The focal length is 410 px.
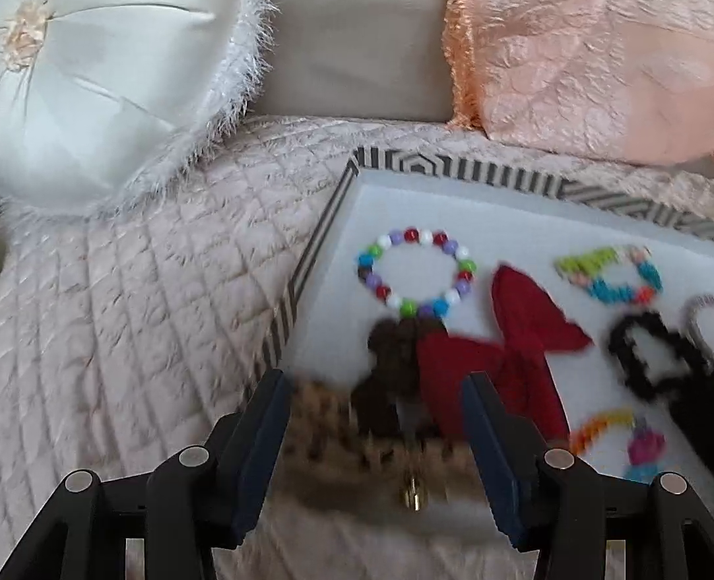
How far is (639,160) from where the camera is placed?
306 mm

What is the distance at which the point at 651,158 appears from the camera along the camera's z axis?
0.30 metres

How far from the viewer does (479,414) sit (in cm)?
9.6

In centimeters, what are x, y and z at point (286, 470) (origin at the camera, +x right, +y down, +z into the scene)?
(-3.0, 7.5, 15.6)

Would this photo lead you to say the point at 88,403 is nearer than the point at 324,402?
No

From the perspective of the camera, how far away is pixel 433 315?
0.22 meters

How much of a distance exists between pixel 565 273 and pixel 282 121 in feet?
1.07

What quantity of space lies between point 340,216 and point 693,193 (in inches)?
13.83

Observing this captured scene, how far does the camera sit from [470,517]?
161mm

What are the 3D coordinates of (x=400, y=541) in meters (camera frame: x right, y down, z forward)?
(0.019, 0.115, 0.161)

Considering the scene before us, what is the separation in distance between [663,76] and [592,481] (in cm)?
36.9

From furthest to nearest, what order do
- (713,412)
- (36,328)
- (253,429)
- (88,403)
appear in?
(36,328), (88,403), (713,412), (253,429)

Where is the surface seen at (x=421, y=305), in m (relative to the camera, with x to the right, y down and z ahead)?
(0.036, 0.009, 0.228)

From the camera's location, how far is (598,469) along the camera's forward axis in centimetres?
16.5

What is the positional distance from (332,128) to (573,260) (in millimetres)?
267

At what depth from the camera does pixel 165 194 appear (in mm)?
319

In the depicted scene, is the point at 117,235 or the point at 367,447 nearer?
the point at 367,447

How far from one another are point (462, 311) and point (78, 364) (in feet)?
0.82

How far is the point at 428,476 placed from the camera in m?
0.16

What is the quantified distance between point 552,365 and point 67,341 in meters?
0.32

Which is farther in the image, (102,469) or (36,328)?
(36,328)

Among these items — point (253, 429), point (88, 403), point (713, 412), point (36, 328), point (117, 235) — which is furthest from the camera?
point (117, 235)

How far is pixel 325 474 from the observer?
15.6 centimetres
